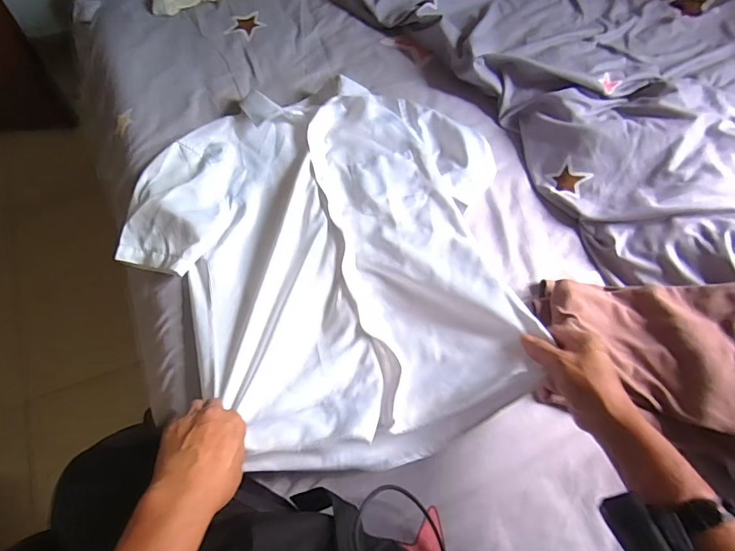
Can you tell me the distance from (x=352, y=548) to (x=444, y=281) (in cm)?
33.3

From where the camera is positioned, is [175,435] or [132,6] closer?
[175,435]

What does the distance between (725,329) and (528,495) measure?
0.35 meters

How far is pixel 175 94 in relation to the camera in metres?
0.80

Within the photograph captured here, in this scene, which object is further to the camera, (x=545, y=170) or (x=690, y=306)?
(x=545, y=170)

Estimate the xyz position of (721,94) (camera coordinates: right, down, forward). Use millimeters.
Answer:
(593, -305, 760)

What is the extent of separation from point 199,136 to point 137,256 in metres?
0.24

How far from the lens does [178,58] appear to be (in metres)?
0.84

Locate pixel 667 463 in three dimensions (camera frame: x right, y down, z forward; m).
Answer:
(0.261, 0.164, 0.393)

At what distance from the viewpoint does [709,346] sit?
594 mm

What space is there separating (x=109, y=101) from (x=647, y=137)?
3.158 feet

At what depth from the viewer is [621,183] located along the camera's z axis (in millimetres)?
728

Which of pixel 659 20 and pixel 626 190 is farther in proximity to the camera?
pixel 659 20

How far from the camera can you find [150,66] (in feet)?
2.69

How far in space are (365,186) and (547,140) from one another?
0.34 m

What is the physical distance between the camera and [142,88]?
0.80 metres

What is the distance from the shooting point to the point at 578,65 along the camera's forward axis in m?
0.80

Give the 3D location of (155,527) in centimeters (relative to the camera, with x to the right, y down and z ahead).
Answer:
(-16.9, 20.0, 33.2)

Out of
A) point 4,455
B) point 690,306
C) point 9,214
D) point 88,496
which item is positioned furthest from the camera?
point 9,214

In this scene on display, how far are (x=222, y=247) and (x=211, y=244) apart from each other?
16 millimetres

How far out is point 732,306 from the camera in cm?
61.8

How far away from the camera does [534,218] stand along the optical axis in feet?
2.44

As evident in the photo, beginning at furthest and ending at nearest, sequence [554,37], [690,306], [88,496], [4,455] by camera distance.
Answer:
[4,455]
[554,37]
[690,306]
[88,496]
